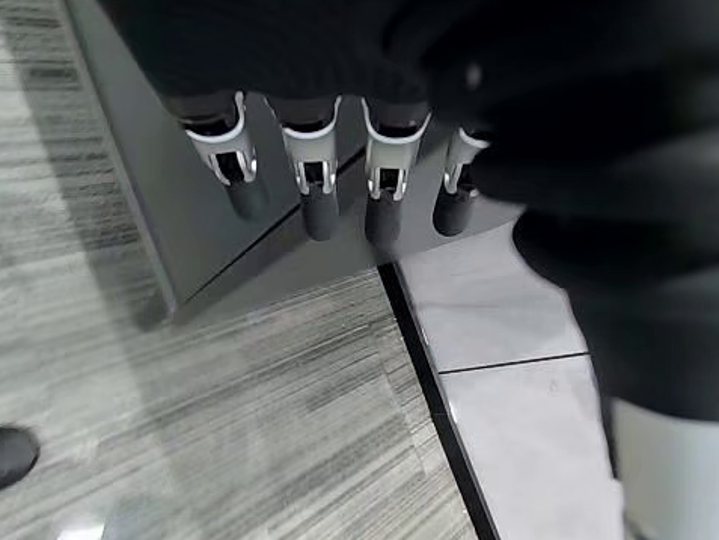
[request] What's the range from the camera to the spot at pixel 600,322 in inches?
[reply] 3.1 inches
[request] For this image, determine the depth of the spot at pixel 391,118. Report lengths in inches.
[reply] 4.9 inches
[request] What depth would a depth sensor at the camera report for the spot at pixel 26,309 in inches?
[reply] 22.1 inches
